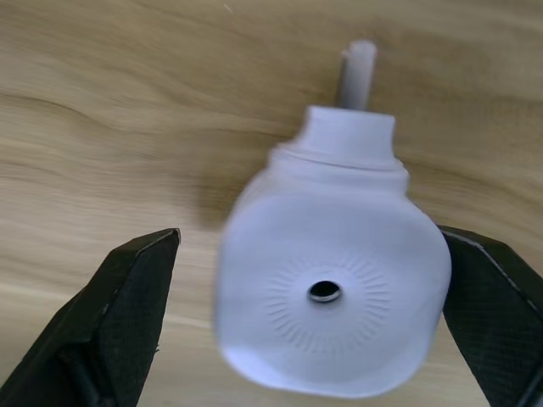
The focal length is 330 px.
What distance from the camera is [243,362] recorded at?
82mm

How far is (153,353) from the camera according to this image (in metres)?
0.084

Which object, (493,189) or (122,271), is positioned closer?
(122,271)

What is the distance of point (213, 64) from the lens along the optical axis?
10.4 centimetres

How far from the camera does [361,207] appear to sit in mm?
75

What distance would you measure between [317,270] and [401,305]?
2.2 cm

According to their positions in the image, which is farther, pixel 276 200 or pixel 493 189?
pixel 493 189

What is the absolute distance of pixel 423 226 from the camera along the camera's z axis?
0.076 metres

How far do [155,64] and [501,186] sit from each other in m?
0.124

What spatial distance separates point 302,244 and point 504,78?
88 millimetres

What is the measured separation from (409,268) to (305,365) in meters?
0.035

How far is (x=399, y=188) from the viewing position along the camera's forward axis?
0.080 metres

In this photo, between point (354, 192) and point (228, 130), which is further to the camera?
point (228, 130)

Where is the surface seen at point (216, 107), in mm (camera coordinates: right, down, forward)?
(-18, -31, 109)

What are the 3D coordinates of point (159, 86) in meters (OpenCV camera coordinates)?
(-0.036, -0.037, 0.107)

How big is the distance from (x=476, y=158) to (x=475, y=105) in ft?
0.058

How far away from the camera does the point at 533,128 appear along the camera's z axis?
0.355 feet

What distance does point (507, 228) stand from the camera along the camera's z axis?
119mm

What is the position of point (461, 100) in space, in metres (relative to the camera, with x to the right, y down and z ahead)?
(0.062, -0.033, 0.106)

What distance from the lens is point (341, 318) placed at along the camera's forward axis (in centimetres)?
8.0
